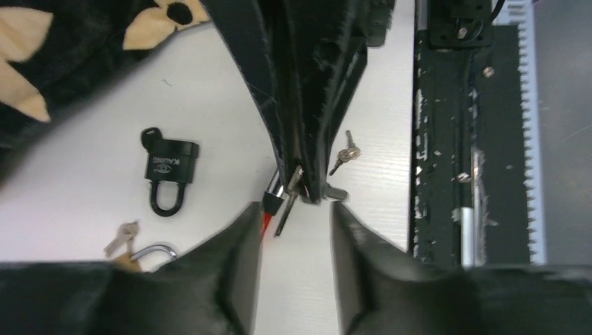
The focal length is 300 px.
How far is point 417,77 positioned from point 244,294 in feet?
1.11

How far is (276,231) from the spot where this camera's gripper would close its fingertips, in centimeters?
19.8

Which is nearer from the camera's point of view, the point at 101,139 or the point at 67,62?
the point at 67,62

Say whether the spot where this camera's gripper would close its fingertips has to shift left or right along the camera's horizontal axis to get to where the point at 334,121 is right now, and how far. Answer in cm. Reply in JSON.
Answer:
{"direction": "right", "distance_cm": 1.9}

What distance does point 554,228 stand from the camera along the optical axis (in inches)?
11.99

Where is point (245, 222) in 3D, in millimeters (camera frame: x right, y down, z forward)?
(-20, 20, 112)

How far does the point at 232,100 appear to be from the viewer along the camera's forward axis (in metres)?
0.38

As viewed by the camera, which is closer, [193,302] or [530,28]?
[193,302]

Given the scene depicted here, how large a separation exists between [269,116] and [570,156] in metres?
0.35

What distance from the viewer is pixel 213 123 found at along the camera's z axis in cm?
37.2

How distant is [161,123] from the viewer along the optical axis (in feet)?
1.25

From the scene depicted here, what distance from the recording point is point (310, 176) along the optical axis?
13.9 centimetres

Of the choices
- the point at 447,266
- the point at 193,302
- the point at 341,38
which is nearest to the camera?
the point at 193,302

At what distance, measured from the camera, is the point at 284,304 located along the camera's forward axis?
1.061ft

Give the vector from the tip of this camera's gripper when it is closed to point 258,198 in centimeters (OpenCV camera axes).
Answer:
(-4.6, 1.6, 19.9)

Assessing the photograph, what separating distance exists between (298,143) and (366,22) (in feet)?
0.18

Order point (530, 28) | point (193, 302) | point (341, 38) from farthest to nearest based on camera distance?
point (530, 28) > point (341, 38) > point (193, 302)

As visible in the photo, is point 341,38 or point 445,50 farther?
point 445,50

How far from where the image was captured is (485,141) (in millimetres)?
329

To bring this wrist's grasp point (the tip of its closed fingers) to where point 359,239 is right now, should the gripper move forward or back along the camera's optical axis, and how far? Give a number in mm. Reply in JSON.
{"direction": "back", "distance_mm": 54}

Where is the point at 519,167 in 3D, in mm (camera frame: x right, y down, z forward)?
(234, -2, 320)

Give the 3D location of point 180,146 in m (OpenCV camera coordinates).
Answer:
(-0.137, -0.025, 0.344)

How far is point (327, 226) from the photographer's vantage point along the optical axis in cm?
33.4

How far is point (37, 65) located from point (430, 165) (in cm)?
43.4

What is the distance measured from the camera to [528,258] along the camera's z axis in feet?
0.99

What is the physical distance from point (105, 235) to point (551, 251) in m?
0.49

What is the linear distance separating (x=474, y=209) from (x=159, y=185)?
1.174ft
